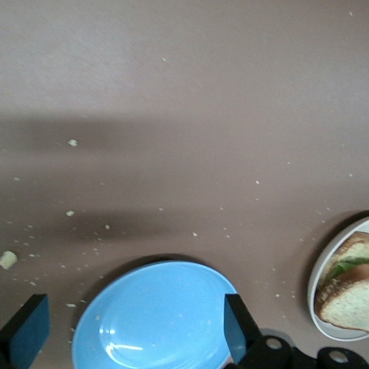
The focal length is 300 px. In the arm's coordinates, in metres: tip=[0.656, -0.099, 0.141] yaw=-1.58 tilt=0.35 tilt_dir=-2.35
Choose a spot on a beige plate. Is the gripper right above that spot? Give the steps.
Beige plate: at (314, 281)
Going straight down, the gripper lands at: (109, 204)
Offset right in the image ~ 0.249 m
Offset up in the image ~ -0.126 m
Image right, in the arm's axes = (cos(yaw), sin(yaw)) = (cos(-1.58), sin(-1.58)) = (-0.009, -1.000)
Image up, in the arm's axes = (-sin(yaw), cos(yaw)) = (1.000, -0.009)
Move = offset right * image right + offset up * image up = 0.249 * (-0.009, -1.000) + (-0.126) * (1.000, -0.009) = (-0.128, -0.248) m
New position = tip + move = (0.656, -0.099) + (-0.128, -0.248) = (0.528, -0.347) m
Distance to move = sqrt((-0.128)**2 + (-0.248)**2) = 0.279 m
Lined up (within 0.02 m)? 0.279 >= 0.02, so no
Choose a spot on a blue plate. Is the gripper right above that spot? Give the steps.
Blue plate: at (154, 315)
Going straight down, the gripper lands at: (109, 204)
Offset right in the image ~ 0.043 m
Offset up in the image ~ -0.144 m
Image right, in the arm's axes = (cos(yaw), sin(yaw)) = (cos(-1.58), sin(-1.58)) = (-0.009, -1.000)
Image up, in the arm's axes = (-sin(yaw), cos(yaw)) = (1.000, -0.009)
Move = offset right * image right + offset up * image up = 0.043 * (-0.009, -1.000) + (-0.144) * (1.000, -0.009) = (-0.144, -0.042) m
New position = tip + move = (0.656, -0.099) + (-0.144, -0.042) = (0.512, -0.141) m
Distance to move = sqrt((-0.144)**2 + (-0.042)**2) = 0.150 m
Lined up (within 0.02 m)? 0.150 >= 0.02, so no
